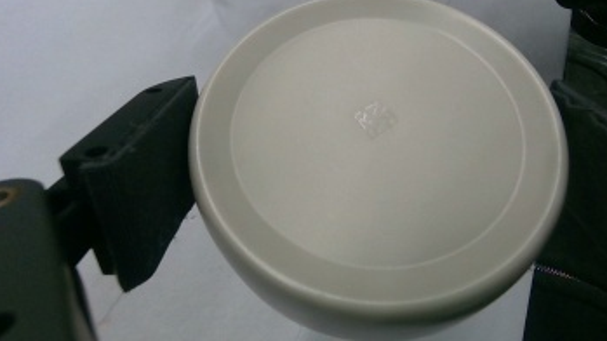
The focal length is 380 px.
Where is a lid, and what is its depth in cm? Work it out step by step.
Pixel: (380, 159)
Edges: (192, 155), (564, 155)
Span in the image = 564 - 192 = 372 px
True span ~ 7.4 cm
Distance = focal length * true span / span in the image = 380 * 7.4 / 372 = 7.6 cm
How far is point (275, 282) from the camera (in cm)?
6.3
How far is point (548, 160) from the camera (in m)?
0.07
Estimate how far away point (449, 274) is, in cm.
6.5
